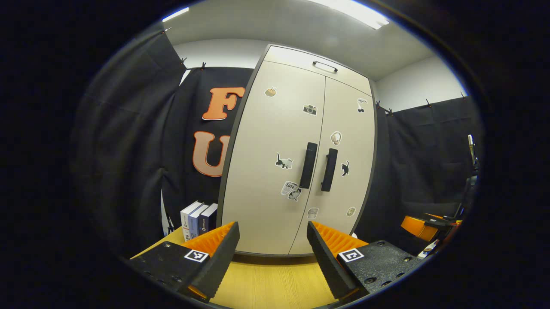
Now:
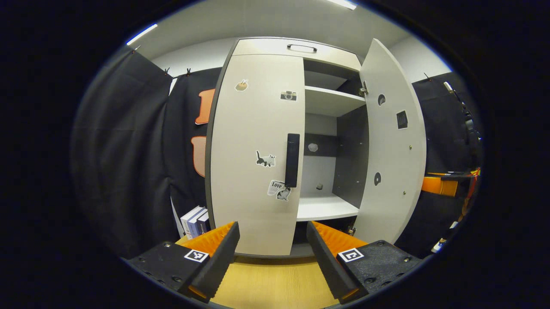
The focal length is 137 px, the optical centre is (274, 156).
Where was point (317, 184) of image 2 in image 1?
hidden
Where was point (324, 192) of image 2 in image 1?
hidden
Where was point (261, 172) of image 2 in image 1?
[277, 172]
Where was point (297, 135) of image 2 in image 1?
[315, 145]
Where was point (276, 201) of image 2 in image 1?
[287, 200]
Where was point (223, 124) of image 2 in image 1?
[249, 125]
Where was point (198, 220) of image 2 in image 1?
[201, 215]
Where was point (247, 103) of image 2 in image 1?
[274, 109]
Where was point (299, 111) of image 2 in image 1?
[317, 124]
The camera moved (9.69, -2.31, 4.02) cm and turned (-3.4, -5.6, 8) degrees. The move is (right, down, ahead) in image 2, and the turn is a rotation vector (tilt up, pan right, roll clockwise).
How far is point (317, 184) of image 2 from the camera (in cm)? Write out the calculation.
In image 1: hidden, so can't triangulate
Estimated depth: about 71.8 cm
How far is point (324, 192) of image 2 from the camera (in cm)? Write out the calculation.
In image 1: hidden, so can't triangulate
Estimated depth: about 72.2 cm
